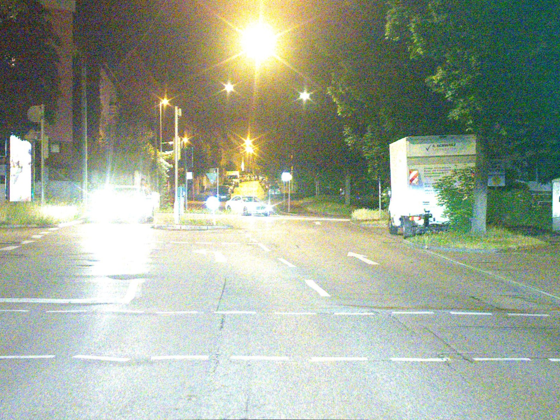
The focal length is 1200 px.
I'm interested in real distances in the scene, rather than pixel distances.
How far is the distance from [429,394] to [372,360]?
1781 mm

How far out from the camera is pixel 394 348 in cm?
1141

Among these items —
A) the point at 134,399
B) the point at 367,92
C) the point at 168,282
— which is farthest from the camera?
the point at 367,92

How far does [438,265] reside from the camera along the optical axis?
24.4 m

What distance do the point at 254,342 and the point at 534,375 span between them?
310cm

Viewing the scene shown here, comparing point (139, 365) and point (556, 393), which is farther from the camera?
point (139, 365)

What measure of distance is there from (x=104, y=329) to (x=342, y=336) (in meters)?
2.52

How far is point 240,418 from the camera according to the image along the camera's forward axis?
7.81m

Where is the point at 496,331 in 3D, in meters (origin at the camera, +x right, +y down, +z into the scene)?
(2.32, 1.29, 12.92)

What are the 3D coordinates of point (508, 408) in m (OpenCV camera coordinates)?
(1.58, 1.36, 8.33)

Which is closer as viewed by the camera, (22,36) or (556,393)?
(556,393)

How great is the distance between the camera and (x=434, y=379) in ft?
31.4

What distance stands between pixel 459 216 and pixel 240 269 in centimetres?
1414

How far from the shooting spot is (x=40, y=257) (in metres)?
24.3

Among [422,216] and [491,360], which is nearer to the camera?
[491,360]

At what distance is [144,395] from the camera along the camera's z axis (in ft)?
28.7

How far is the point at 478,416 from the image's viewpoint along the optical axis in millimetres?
8017

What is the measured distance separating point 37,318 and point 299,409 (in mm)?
6193

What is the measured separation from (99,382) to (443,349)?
361cm

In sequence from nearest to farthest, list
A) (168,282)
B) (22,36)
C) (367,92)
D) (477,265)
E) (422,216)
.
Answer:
(168,282), (477,265), (422,216), (367,92), (22,36)

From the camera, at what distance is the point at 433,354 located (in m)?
11.1

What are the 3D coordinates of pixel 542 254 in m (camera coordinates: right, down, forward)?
(5.84, 0.99, 26.70)

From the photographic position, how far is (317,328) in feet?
42.8
